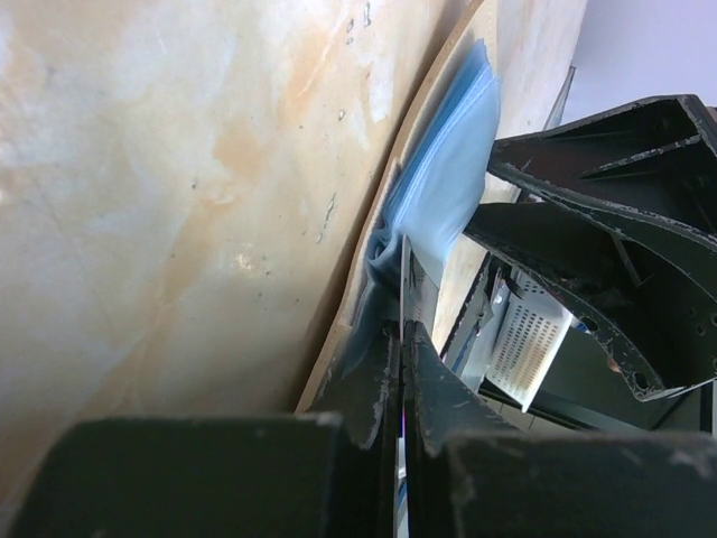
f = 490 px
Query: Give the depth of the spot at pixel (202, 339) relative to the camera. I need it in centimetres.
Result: approx. 7.9cm
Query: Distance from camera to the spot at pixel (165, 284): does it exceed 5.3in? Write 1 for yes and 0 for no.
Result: 0
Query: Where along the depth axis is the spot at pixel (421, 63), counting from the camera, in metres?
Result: approx. 0.127m
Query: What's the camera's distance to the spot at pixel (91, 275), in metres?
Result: approx. 0.057m
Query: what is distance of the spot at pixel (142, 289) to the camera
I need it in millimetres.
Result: approx. 64mm
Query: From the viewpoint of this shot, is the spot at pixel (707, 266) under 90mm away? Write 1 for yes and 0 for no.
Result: 0
